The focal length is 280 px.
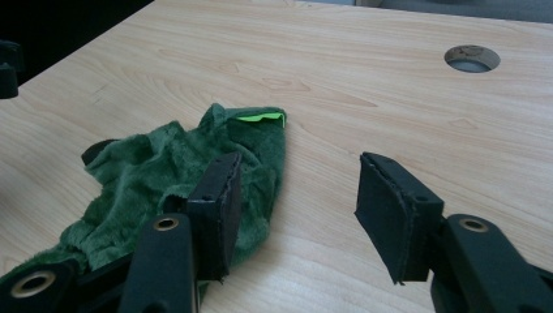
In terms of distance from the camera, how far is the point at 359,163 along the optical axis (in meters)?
0.23

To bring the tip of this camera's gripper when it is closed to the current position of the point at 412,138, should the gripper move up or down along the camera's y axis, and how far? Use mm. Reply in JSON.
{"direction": "up", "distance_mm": 21}

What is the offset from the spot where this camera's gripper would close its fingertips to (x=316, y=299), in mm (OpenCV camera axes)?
(16, 83, 64)

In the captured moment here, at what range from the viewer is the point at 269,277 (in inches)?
7.44

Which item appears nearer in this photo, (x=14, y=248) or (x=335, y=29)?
(x=14, y=248)

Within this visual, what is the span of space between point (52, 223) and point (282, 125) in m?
0.22

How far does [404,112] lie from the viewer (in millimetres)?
259

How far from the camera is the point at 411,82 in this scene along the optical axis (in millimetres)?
282

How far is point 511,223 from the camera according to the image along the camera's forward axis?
0.18 m

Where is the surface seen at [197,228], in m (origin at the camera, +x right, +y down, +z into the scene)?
(-0.019, 0.018, 0.070)

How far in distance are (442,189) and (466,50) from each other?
0.18 metres

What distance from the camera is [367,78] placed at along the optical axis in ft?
0.98

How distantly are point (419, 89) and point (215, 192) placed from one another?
264 millimetres

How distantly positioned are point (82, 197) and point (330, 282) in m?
0.23

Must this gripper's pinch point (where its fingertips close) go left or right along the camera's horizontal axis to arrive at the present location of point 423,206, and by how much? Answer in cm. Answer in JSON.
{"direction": "right", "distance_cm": 2.7}

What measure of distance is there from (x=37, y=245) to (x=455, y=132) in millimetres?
365

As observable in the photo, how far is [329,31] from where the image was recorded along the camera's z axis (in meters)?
0.37

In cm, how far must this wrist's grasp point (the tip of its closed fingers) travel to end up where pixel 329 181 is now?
12.1

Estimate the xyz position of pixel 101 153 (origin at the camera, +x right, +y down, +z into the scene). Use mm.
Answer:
(-145, -2, 233)

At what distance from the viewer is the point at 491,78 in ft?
0.88

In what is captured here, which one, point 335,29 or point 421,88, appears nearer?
point 421,88

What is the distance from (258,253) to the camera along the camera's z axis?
20.0 centimetres

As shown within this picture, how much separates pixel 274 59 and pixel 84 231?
266mm

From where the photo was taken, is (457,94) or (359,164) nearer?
(359,164)

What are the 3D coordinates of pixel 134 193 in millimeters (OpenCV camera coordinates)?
(-110, 29, 220)

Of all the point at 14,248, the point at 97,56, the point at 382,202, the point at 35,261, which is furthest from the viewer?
the point at 97,56

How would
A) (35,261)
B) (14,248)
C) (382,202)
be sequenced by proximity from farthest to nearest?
(14,248)
(35,261)
(382,202)
